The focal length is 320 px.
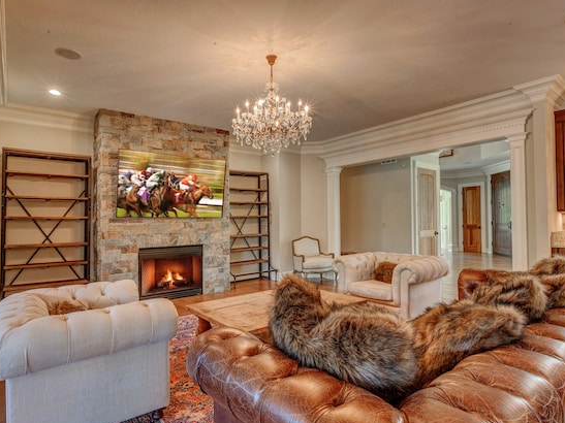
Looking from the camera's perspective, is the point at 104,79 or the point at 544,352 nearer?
the point at 544,352

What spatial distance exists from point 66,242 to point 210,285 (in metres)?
2.24

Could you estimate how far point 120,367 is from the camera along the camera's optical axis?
182 centimetres

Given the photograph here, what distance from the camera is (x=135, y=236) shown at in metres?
4.69

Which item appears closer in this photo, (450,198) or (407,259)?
(407,259)

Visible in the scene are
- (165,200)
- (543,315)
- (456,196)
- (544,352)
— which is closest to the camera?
(544,352)

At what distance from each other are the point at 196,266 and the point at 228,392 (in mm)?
4566

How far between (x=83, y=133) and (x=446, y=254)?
10.1 meters

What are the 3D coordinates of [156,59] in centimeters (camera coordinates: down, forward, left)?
(-149, 311, 124)

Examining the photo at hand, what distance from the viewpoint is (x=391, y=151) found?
561 cm

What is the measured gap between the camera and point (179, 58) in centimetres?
310

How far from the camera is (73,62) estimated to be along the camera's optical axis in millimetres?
3114

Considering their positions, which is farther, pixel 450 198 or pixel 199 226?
pixel 450 198

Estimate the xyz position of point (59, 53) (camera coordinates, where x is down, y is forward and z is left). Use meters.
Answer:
(-1.49, 2.93, 2.10)

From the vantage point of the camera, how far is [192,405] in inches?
86.0

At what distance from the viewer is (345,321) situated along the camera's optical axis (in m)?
1.02

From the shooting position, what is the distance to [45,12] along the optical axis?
236cm

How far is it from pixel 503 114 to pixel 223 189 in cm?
415

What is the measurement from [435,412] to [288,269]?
6.05 meters

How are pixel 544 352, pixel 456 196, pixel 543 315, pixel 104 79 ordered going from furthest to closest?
pixel 456 196 > pixel 104 79 > pixel 543 315 > pixel 544 352

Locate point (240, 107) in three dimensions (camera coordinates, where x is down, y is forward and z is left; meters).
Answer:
(-1.44, 4.47, 0.60)

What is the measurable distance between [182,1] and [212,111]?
94.6 inches

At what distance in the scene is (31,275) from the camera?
4.31 metres
